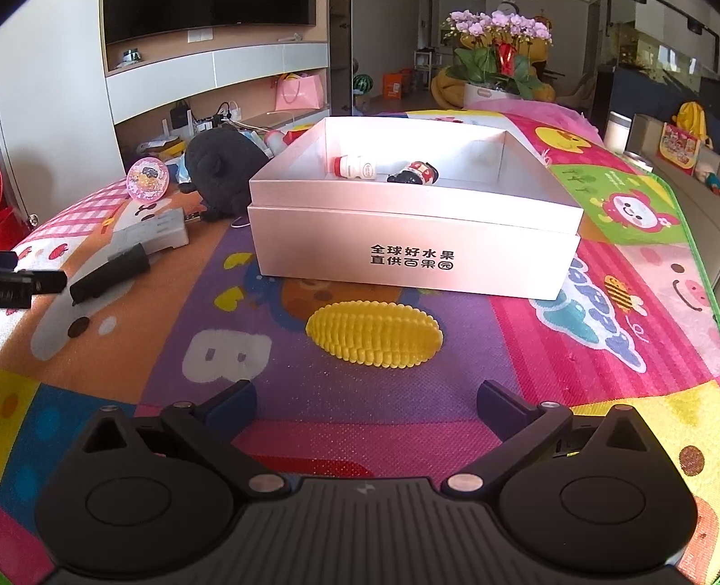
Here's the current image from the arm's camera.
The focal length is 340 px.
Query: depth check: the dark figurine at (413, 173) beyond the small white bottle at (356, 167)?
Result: No
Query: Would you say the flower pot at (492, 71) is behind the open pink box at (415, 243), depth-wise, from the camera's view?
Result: Yes
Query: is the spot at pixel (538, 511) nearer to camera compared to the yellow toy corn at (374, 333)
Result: Yes
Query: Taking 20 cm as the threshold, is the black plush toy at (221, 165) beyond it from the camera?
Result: Yes
